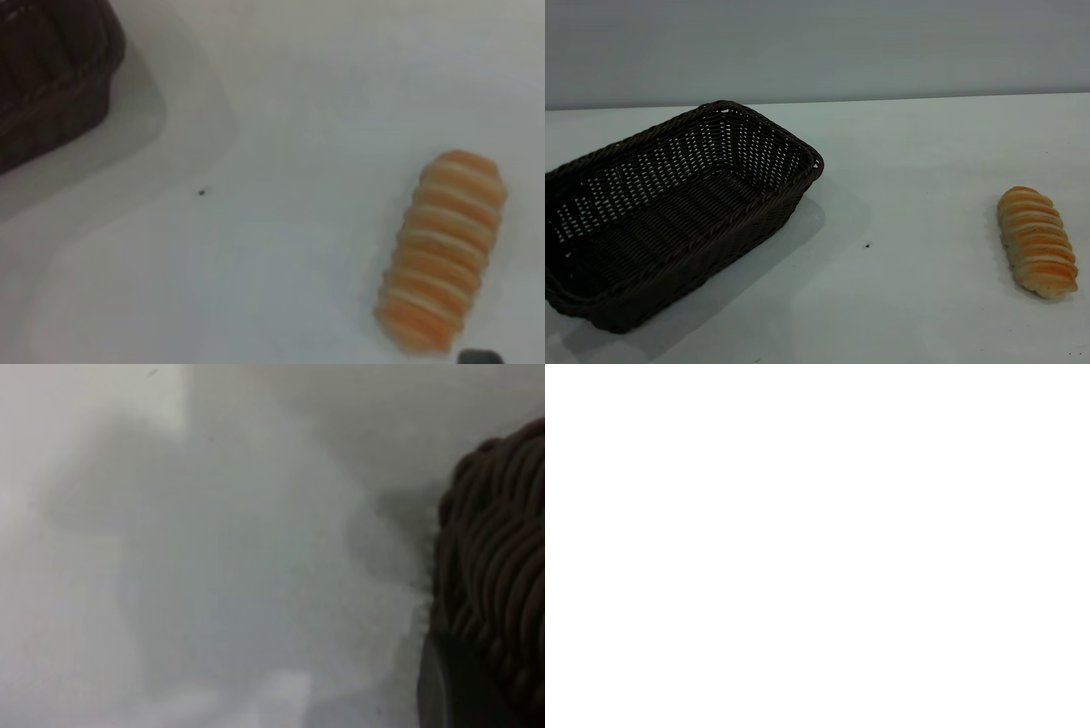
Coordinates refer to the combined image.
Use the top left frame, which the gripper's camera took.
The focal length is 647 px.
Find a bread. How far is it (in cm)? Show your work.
Position in the image: (443, 253)
Edge pixels: (409, 351), (473, 154)
Span in pixels = √((473 - 409)² + (351 - 154)²) = 207 px
Actual span ≈ 14.6 cm
Distance = focal length × actual span / span in pixels = 647 × 14.6 / 207 = 45.6 cm
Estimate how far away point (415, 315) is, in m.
0.406
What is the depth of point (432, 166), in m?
0.452
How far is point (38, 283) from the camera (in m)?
0.478
